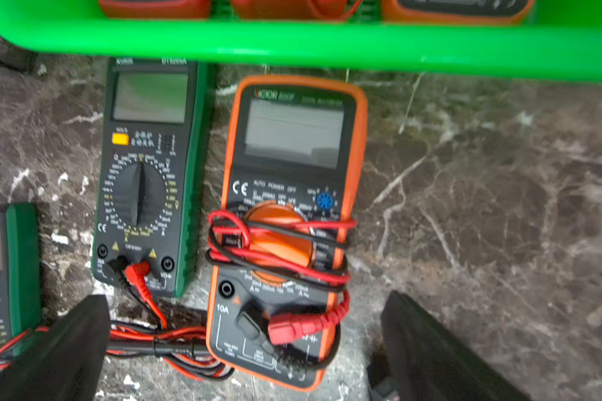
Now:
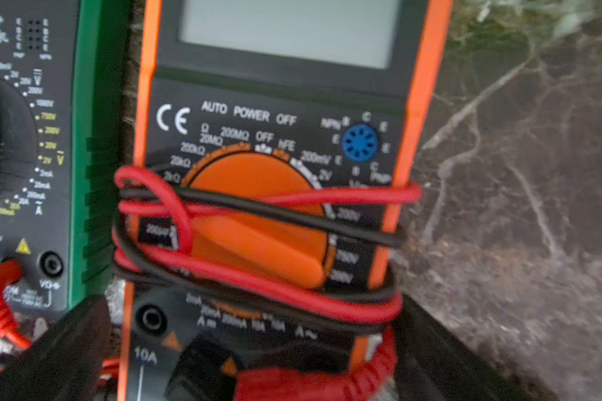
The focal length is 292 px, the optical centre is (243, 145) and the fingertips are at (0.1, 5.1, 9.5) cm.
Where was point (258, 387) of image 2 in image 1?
[280, 322]
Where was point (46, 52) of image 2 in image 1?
[173, 151]
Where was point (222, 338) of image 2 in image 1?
[262, 299]
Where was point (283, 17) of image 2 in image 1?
[290, 144]
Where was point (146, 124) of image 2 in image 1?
[227, 190]
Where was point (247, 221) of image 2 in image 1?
[275, 236]
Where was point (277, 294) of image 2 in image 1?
[291, 269]
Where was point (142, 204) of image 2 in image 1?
[224, 228]
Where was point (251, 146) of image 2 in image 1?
[276, 201]
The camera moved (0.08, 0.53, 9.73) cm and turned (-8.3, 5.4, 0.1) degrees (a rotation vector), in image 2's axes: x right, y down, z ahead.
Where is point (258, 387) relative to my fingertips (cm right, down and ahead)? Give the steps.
Same point in image 1: (280, 322)
Lens distortion: small
With the camera's turn undone = (280, 322) rotated by (8.3, -5.4, -0.1) degrees = (251, 267)
Disparity in y = 267 - 387 = -120 px
Pixels from centre = 267 - 145 = 122 px
Depth = (focal length * move down - pixels from centre * move ahead) / disparity = (292 * 0.53 - 122 * 9.73) / (-120) = (154.76 - 1187.06) / (-120) = -1032.3 / (-120) = 8.6 cm
Right of the camera ≈ 0.4 cm
Down from the camera ≈ 6.6 cm
Offset = (right, down, depth) - fingertips = (0.4, 6.6, 8.6) - (0.1, 5.1, 9.5) = (0.3, 1.5, -0.9) cm
Is that point where the fingertips would close? maybe
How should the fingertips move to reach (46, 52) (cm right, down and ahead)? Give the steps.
Same point in image 1: (173, 151)
Lens distortion: small
With the camera's turn undone = (173, 151) rotated by (8.3, -5.4, -0.1) degrees = (142, 108)
Disparity in x = 142 - 46 = 96 px
Pixels from centre = 142 - 243 = -101 px
Depth = (focal length * move right - pixels from centre * move ahead) / disparity = (292 * 0.08 - (-101) * 9.73) / 96 = (23.36 - (-982.73)) / 96 = 1006.09 / 96 = 10.5 cm
Right of the camera ≈ -7.1 cm
Down from the camera ≈ -3.1 cm
Offset = (right, down, depth) - fingertips = (-7.1, -3.1, 10.5) - (0.1, 5.1, 9.5) = (-7.2, -8.2, 1.0) cm
Is that point where the fingertips would close? no
